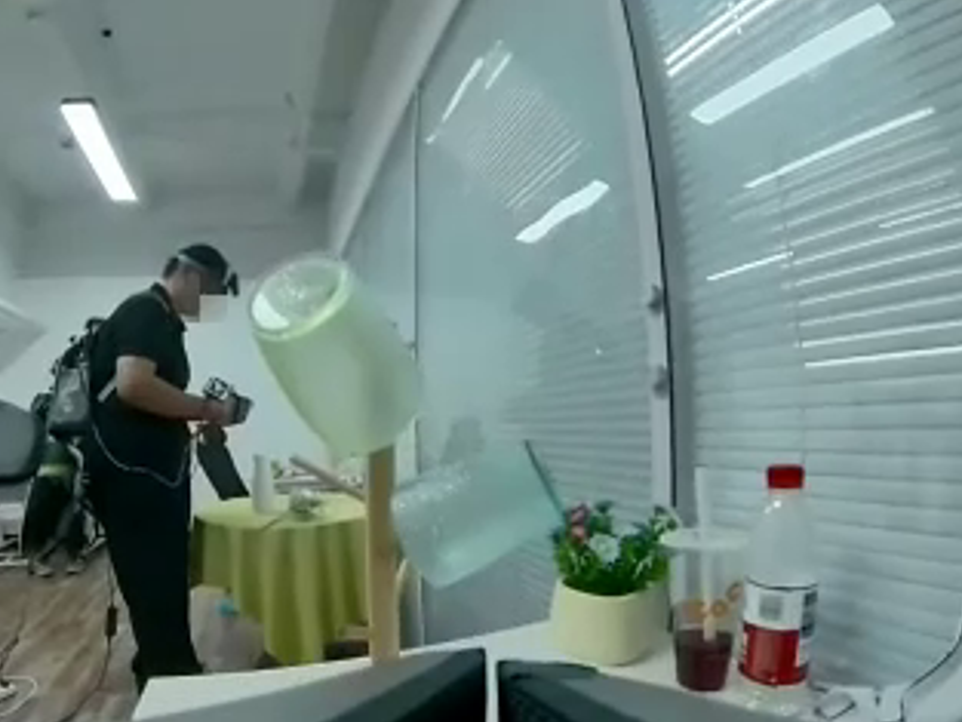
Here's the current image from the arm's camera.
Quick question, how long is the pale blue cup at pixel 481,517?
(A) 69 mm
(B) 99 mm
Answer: B
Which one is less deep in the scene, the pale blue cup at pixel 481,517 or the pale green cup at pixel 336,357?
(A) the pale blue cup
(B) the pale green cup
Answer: B
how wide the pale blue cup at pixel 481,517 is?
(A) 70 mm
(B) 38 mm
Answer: A
